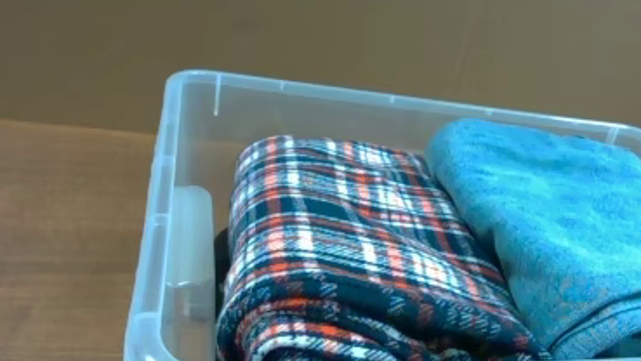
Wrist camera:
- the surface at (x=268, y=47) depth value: 58 cm
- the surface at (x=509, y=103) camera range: 64 cm
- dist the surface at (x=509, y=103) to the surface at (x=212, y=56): 33 cm
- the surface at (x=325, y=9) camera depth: 57 cm
